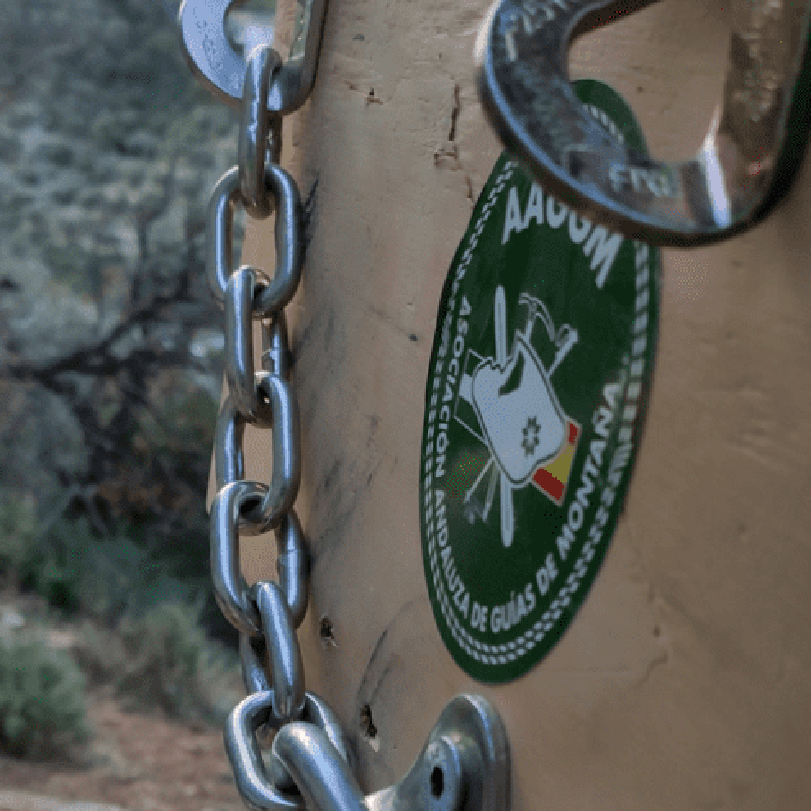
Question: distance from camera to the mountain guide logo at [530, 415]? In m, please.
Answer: 0.31 m.

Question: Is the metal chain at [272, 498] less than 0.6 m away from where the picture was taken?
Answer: Yes.

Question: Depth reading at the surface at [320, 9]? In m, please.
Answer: 0.42 m.

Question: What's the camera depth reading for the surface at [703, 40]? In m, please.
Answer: 0.27 m.

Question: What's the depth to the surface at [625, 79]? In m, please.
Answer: 0.29 m.

